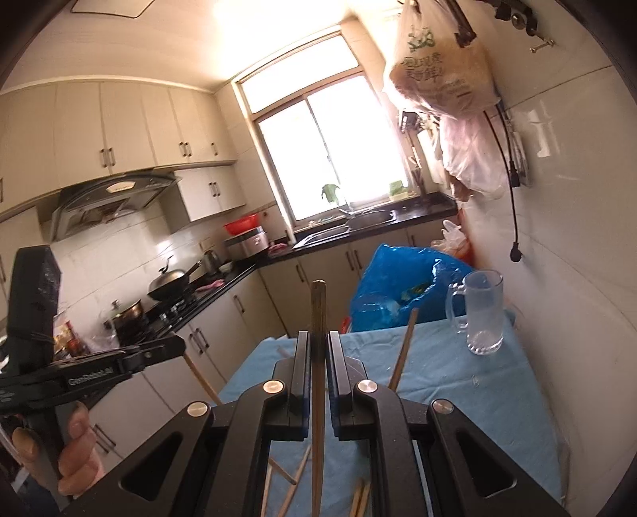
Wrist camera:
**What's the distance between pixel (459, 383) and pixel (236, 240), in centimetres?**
165.5

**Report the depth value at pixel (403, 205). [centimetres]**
176.2

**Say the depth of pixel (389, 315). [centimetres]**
79.2

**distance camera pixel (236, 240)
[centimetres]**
171.0

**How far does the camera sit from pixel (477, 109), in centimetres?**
32.6

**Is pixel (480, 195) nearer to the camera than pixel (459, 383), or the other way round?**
pixel (459, 383)

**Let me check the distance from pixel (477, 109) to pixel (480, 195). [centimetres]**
48.1

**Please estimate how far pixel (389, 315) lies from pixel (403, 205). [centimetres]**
126.6

